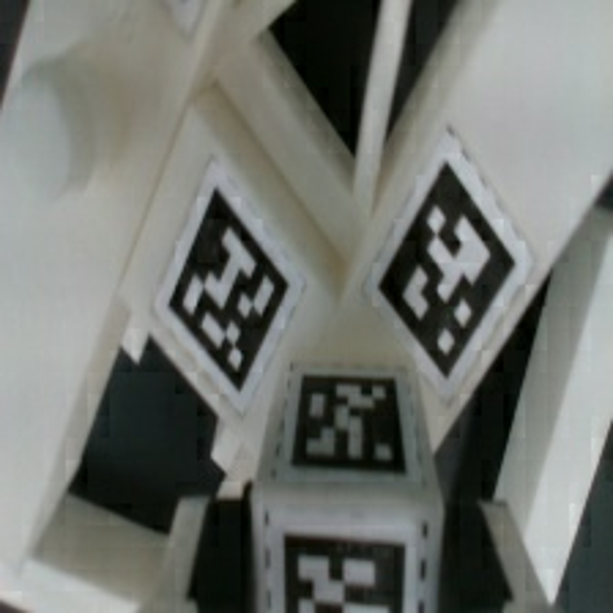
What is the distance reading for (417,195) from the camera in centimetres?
8.8

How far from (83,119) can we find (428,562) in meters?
0.072

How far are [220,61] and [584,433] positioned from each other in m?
0.165

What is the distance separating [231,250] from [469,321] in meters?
0.052

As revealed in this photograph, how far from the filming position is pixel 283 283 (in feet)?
0.307

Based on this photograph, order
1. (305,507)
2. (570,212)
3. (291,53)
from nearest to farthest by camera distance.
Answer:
(305,507), (570,212), (291,53)

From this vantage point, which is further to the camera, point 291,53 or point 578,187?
point 291,53

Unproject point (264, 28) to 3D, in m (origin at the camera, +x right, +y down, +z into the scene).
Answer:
(-0.010, -0.034, 0.097)

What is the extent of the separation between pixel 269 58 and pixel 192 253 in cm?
2.9

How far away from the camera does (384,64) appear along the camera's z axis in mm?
87

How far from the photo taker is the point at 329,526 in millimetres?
65

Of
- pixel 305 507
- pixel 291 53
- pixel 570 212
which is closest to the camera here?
pixel 305 507

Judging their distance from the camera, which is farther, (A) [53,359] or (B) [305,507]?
(A) [53,359]

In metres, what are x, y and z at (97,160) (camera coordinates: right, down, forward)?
(-0.041, -0.015, 0.084)

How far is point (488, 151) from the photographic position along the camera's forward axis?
8.5 cm

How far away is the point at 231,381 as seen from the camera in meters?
0.099

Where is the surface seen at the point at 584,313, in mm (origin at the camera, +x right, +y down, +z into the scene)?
(105, 2, 167)

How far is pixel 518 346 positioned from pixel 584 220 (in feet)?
0.135

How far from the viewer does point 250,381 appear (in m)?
0.099

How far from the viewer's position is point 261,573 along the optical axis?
68 millimetres

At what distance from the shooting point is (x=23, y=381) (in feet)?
0.341
